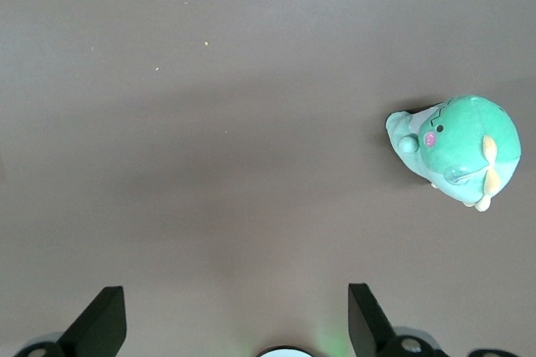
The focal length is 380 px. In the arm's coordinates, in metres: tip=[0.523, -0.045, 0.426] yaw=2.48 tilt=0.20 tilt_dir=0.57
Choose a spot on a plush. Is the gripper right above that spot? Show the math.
Plush: pixel (461, 142)
Where the gripper would land: (270, 108)
Error right in the image ≈ 0.210 m
Error up in the image ≈ -0.006 m
Image right, in the arm's axes = (cos(yaw), sin(yaw)) = (cos(2.48), sin(2.48)) = (-0.789, 0.614)
Image up, in the arm's axes = (-sin(yaw), cos(yaw)) = (-0.614, -0.789)
Move = error right * image right + error up * image up = 0.210 * (-0.789, 0.614) + (-0.006) * (-0.614, -0.789) = (-0.162, 0.134) m
Target = tip + move = (0.523, -0.045) + (-0.162, 0.134) = (0.361, 0.089) m
Length of the move = sqrt((-0.162)^2 + 0.134^2) = 0.210 m
Lined up (within 0.02 m)? 0.210 >= 0.02, so no
